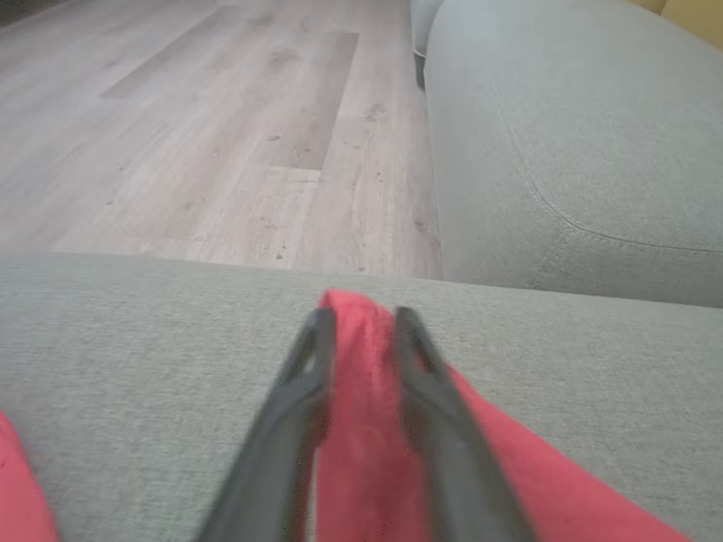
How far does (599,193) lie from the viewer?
40.2 centimetres

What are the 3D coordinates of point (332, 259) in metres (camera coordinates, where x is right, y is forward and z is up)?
(-0.054, 0.823, 0.022)

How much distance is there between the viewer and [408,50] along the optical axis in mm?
1808

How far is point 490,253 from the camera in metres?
0.45

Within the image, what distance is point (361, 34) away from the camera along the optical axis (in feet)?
6.36

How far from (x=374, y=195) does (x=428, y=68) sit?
400 millimetres

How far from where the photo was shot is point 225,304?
0.789 ft

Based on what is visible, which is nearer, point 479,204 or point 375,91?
point 479,204

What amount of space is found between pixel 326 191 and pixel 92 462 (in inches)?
34.42

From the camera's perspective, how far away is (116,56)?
5.124 ft

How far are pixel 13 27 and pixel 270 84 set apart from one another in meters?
1.28

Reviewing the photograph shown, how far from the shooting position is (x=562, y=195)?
413 millimetres

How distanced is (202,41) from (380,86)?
2.613ft

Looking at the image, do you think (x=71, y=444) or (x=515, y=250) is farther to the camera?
(x=515, y=250)

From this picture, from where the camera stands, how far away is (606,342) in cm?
22.9

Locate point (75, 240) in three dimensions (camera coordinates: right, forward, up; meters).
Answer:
(-0.553, 0.823, 0.058)
